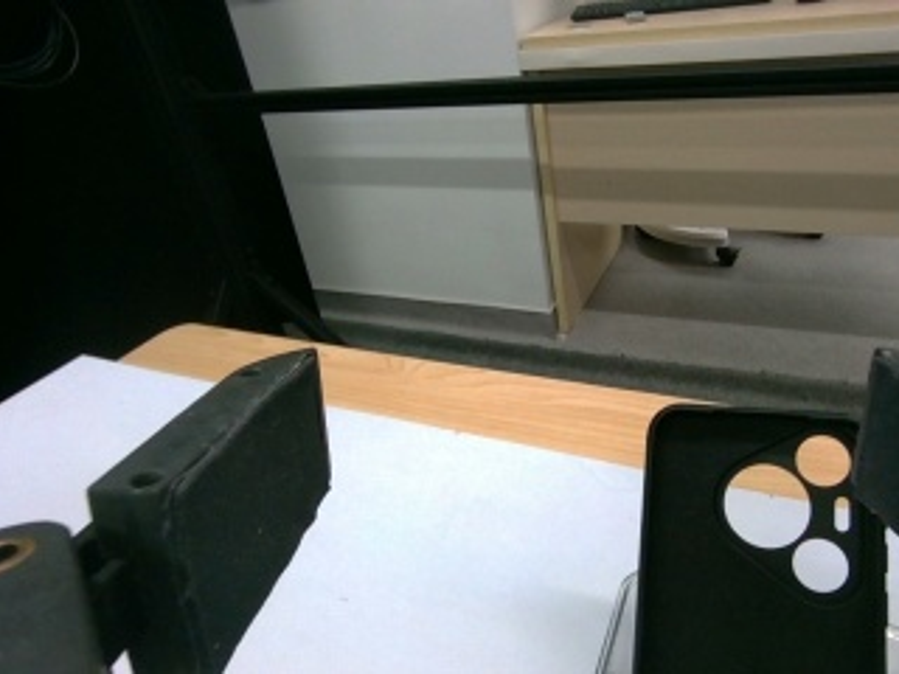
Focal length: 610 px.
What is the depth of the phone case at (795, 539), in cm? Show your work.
Physical span: about 7.9 cm
Edge pixels: (641, 539), (883, 539)
Span in pixels = 883 - 641 = 242 px
Distance from the camera = focal length * physical span / span in pixels = 610 * 7.9 / 242 = 19.9 cm
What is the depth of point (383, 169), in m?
1.57
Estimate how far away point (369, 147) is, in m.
1.55
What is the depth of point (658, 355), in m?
1.54
